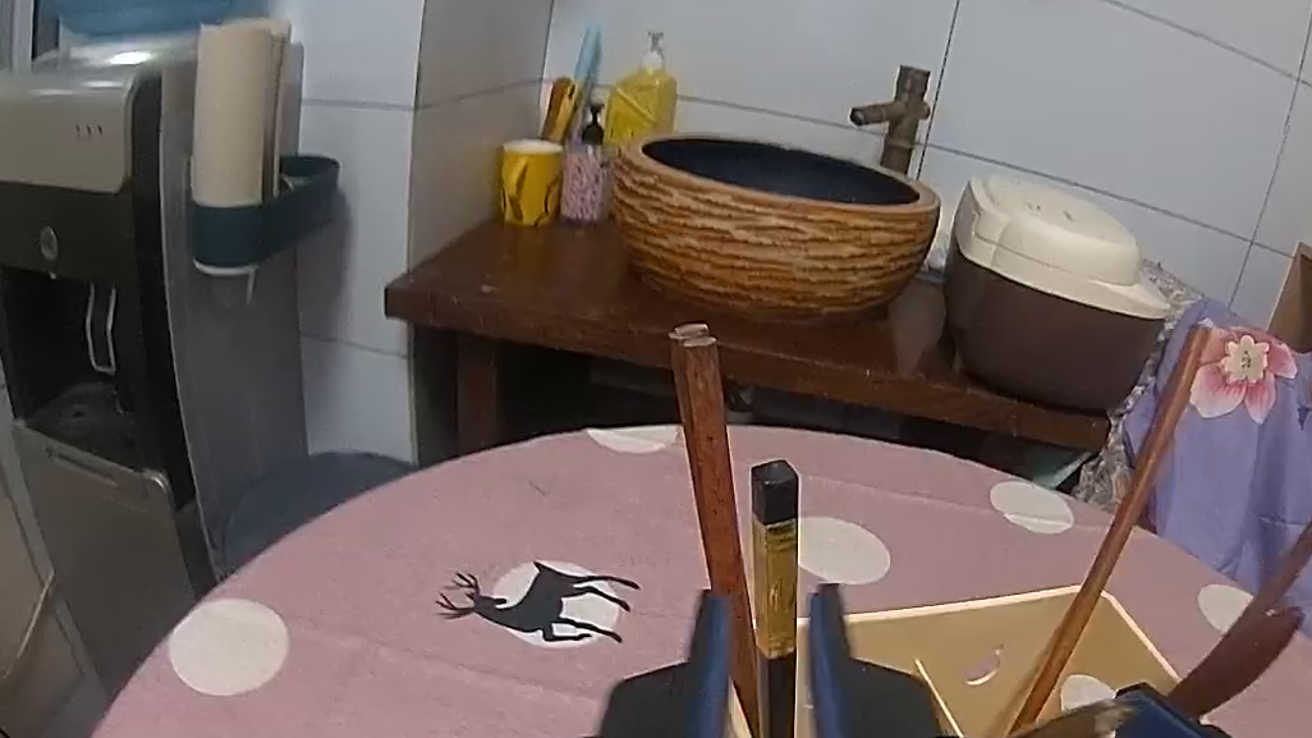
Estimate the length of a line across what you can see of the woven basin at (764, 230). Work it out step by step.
Actual span: about 34.5 cm
Opposite edges: (613, 200), (922, 262)
Span in the image = sqrt((922 - 613)^2 + (262 - 200)^2) = 315 px
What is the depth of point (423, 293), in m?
0.77
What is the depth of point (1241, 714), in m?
0.41
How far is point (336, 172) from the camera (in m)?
0.72
